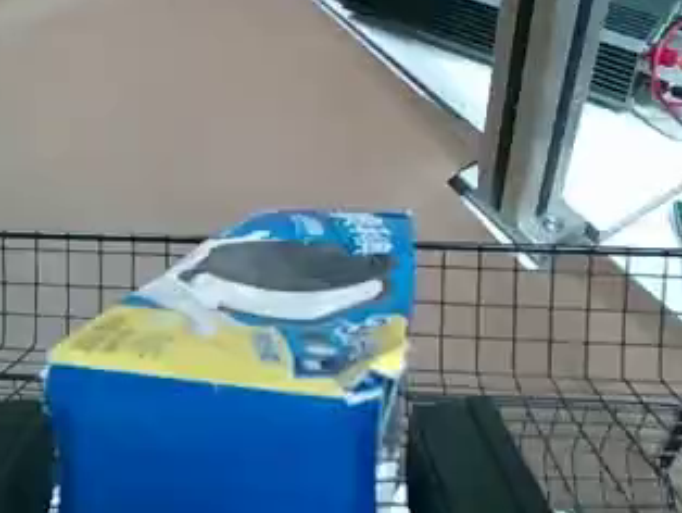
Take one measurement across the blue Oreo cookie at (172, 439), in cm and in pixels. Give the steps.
Actual size ~ 5.2 cm
Edges: (56, 438), (382, 443)
Apparent size = sqrt((382 - 56)**2 + (443 - 438)**2) = 326 px
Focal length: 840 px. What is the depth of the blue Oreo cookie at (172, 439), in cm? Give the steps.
Depth = focal length * actual size / apparent size = 840 * 5.2 / 326 = 13.4 cm
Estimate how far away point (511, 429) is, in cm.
42.3
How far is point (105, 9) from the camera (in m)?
0.718
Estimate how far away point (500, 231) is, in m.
0.517
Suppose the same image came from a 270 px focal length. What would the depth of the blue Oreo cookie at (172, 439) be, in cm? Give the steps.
Depth = focal length * actual size / apparent size = 270 * 5.2 / 326 = 4.3 cm
